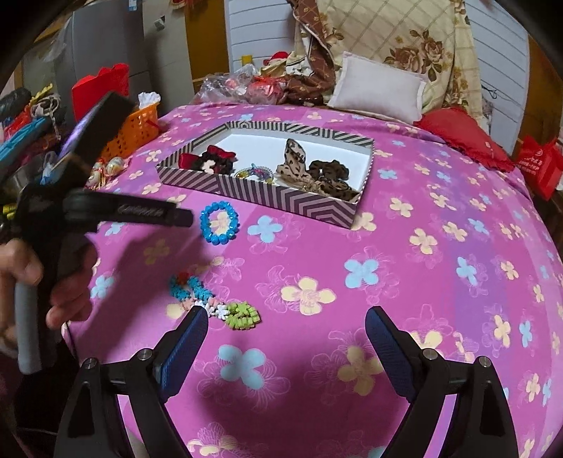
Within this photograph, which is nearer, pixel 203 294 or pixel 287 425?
pixel 287 425

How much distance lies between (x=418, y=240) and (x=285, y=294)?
6.85 inches

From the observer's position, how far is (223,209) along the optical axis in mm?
272

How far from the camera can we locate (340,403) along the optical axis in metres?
0.13

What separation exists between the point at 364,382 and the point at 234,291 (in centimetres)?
13.6

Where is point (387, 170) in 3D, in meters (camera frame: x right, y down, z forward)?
(0.187, -0.143, 0.338)

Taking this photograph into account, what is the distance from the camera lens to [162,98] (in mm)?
1254

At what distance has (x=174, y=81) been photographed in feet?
3.68

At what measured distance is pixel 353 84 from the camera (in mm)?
712

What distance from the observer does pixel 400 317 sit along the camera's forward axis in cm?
16.8

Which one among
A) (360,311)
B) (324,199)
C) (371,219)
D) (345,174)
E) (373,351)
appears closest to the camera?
(373,351)

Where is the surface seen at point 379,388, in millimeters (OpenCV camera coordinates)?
(74, 106, 130)

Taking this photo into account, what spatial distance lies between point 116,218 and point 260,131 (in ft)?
1.33

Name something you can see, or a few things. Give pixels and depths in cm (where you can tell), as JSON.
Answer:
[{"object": "colourful flower bracelet", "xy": [211, 299]}, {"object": "white pillow", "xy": [380, 88], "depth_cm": 66.8}, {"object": "box", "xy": [282, 197], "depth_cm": 24.7}, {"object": "red cushion", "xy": [465, 137]}, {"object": "blue bracelet", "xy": [219, 222]}]

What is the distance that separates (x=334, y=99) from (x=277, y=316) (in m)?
0.95

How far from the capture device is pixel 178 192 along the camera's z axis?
12.20 inches

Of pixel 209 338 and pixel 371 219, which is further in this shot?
pixel 371 219

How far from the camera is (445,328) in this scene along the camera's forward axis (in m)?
0.15
